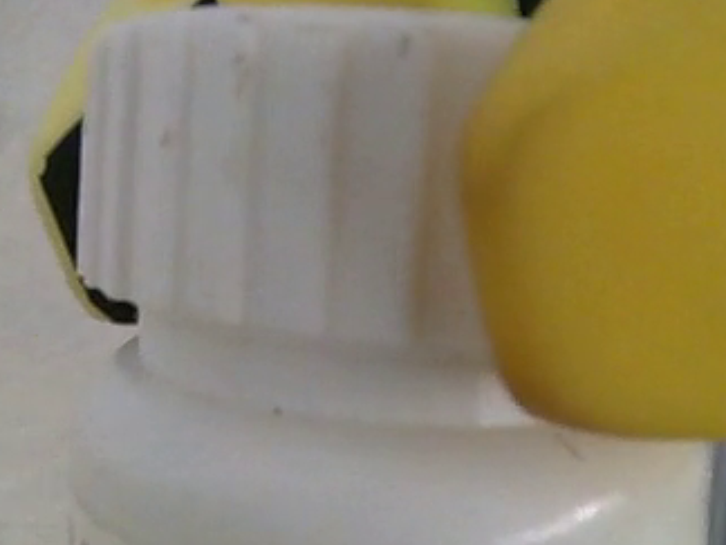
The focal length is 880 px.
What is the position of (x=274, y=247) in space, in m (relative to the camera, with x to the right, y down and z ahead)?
(-0.004, -0.001, 0.043)

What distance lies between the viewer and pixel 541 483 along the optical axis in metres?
0.045

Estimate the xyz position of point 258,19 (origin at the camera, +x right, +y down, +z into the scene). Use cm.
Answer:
(-0.5, -1.3, 4.4)

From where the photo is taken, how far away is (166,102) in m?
0.045

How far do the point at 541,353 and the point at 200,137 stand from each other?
0.78 inches

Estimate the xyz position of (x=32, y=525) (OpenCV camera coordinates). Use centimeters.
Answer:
(-11.4, 8.7, 29.7)

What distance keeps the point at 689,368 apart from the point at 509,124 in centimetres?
1.4

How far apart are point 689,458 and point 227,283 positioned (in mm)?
28

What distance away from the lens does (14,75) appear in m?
0.400

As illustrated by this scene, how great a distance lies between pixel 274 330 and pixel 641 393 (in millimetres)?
18

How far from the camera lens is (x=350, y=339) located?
43 millimetres

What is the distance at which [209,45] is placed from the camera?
0.144 feet

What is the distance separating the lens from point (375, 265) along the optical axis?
0.138ft

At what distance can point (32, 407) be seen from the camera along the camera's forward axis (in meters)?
0.320

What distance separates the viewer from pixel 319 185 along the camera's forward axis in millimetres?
42

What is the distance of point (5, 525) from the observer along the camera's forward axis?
294 millimetres

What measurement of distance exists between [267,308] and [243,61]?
0.012m
